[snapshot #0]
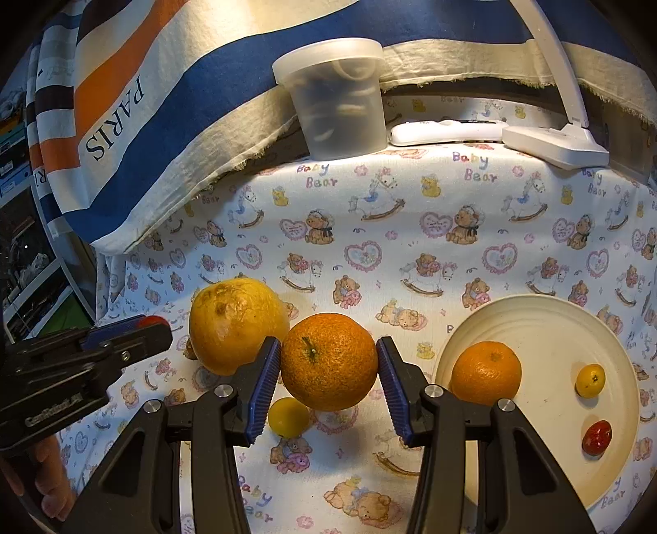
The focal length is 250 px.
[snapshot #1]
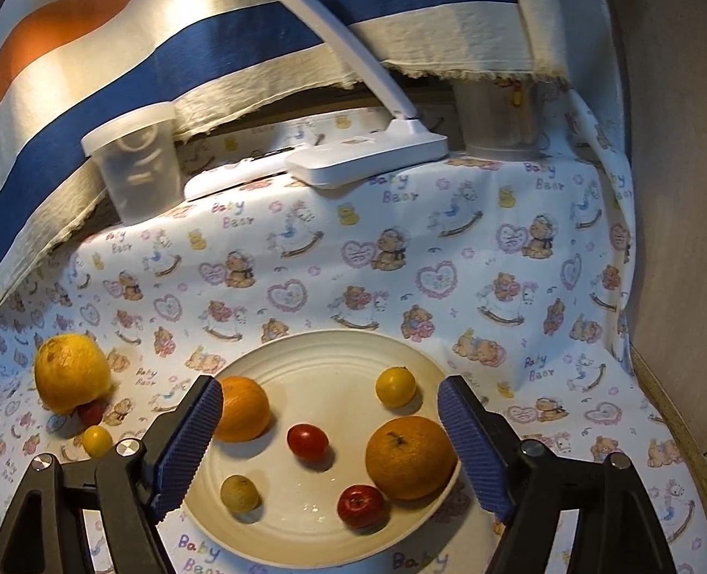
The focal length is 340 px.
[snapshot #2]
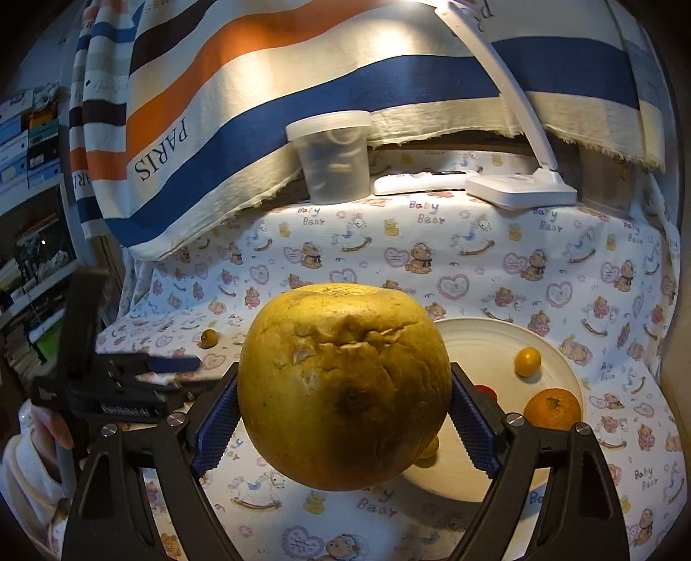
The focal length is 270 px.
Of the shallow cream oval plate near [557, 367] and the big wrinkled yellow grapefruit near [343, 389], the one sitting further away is the shallow cream oval plate.
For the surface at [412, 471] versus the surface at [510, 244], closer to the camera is the surface at [412, 471].
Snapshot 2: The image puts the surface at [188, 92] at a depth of 233 mm.
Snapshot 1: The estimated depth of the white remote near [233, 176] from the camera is 291 mm.
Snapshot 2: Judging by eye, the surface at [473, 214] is 232 mm from the camera.
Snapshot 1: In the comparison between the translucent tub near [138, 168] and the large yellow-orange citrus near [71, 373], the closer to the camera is the large yellow-orange citrus.
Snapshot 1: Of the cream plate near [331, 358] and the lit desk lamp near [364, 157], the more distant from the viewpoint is the cream plate.
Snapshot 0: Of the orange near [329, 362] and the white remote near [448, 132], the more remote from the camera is the white remote.
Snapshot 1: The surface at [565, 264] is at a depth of 248 mm.
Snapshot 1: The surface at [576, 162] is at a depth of 234 mm.
